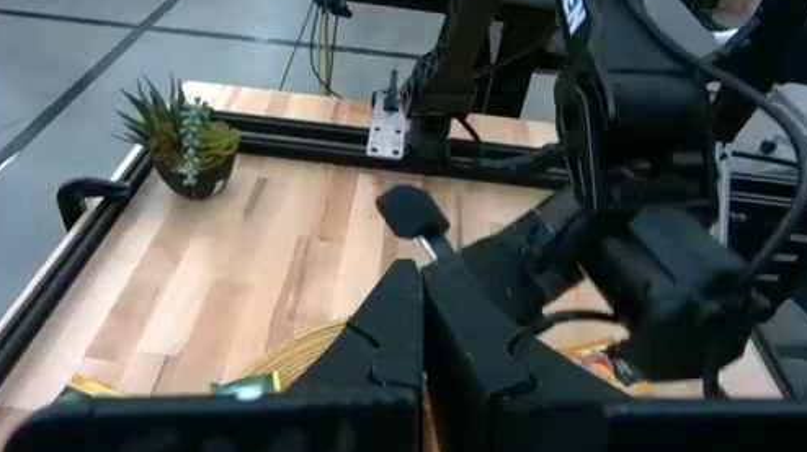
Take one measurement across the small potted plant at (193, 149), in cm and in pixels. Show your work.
Real size ≈ 14.8 cm
Edges: (135, 91), (226, 181)
Size in the image = √((226 - 135)² + (181 - 91)²) = 128 px
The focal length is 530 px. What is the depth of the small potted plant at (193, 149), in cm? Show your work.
Distance = focal length · real size / size in the image = 530 · 14.8 / 128 = 61.3 cm
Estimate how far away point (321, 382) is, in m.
0.061
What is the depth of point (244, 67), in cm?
270.9
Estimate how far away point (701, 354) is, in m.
0.262
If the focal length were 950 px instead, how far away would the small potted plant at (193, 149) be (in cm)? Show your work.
Distance = focal length · real size / size in the image = 950 · 14.8 / 128 = 109.8 cm
